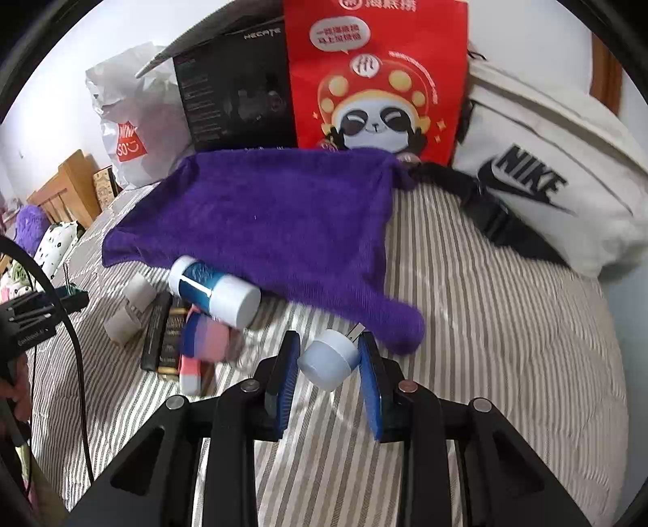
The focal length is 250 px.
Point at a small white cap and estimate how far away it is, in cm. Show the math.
Pixel: (328, 359)
Edge pixels: (311, 342), (349, 376)
Size in pixels = √((349 − 311)² + (376 − 342)²) = 51 px
Actual size ≈ 2.3 cm
Distance = focal length × actual size ÷ size in pixels = 250 × 2.3 ÷ 51 = 11.3 cm
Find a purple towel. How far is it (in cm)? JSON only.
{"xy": [283, 219], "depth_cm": 26.4}
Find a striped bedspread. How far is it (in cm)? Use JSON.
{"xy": [486, 345], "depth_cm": 16.6}
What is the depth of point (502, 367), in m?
0.15
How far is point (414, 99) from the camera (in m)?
0.24
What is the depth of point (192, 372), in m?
0.15
